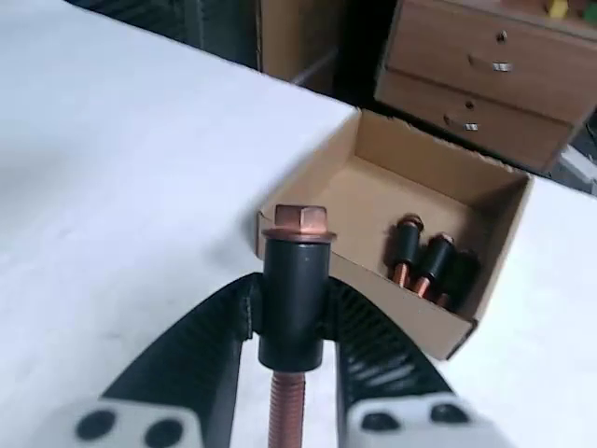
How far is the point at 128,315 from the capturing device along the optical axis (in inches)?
11.42

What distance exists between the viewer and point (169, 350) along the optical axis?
97 millimetres

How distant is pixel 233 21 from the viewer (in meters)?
1.08

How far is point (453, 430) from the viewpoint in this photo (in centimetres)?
7.4

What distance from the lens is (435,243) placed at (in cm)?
33.1

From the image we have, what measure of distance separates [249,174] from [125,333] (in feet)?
0.59

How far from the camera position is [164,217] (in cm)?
35.2

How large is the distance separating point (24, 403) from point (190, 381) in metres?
0.23

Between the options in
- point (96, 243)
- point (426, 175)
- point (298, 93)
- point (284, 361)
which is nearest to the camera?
point (284, 361)

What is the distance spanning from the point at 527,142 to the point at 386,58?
446 millimetres

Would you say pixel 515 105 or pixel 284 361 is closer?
pixel 284 361

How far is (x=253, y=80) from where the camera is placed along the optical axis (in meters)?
0.50

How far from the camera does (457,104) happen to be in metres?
1.16

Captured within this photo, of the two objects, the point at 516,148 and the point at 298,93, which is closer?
the point at 298,93

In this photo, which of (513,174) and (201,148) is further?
(201,148)

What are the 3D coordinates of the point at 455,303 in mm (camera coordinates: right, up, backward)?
(107, -57, -303)

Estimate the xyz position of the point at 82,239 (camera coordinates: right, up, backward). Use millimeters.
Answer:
(-175, -12, -330)

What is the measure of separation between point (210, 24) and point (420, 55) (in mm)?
556

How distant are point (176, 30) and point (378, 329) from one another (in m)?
1.15

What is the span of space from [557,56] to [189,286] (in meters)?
1.03

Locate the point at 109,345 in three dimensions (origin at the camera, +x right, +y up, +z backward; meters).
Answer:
(-0.128, -0.079, -0.275)

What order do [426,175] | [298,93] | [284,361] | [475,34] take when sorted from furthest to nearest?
[475,34], [298,93], [426,175], [284,361]

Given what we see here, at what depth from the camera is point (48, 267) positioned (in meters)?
0.31
